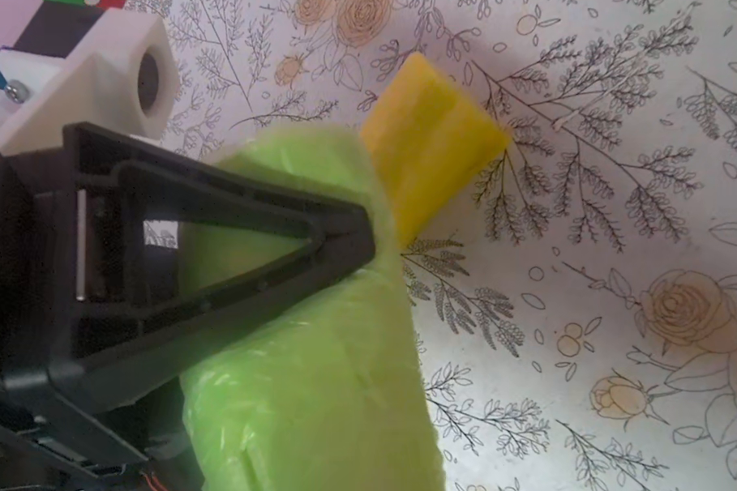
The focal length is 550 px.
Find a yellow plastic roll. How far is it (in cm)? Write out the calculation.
Position in the image: (430, 137)
Opposite edges: (373, 107), (457, 193)
Size in pixels = √((457 - 373)² + (193 - 107)²) = 120 px
True size ≈ 5.2 cm
Depth = focal length · true size / size in pixels = 550 · 5.2 / 120 = 23.8 cm
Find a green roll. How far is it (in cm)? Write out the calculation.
Position in the image: (306, 410)
Opposite edges: (199, 462), (428, 415)
Size in pixels = √((428 - 199)² + (462 - 415)²) = 234 px
True size ≈ 5.5 cm
Depth = focal length · true size / size in pixels = 550 · 5.5 / 234 = 12.9 cm
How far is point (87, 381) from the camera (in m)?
0.122
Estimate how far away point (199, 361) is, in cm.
12.8
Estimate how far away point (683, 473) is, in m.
0.202
